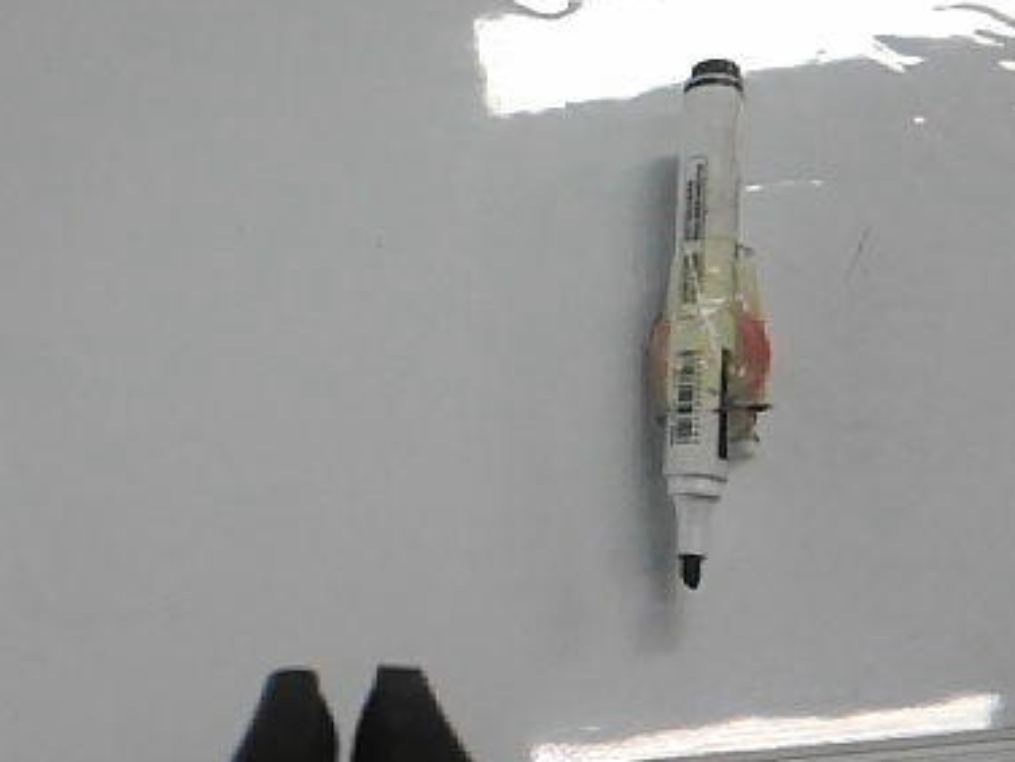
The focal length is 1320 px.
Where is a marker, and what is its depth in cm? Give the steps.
Location: (704, 321)
Edge pixels: (706, 60), (717, 504)
Size in pixels = sqrt((717 - 706)^2 + (504 - 60)^2) = 444 px
True size ≈ 11.8 cm
Distance from the camera = focal length * true size / size in pixels = 1320 * 11.8 / 444 = 35.1 cm
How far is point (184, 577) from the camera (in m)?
0.337
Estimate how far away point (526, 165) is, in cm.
36.9
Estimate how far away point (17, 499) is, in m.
0.346
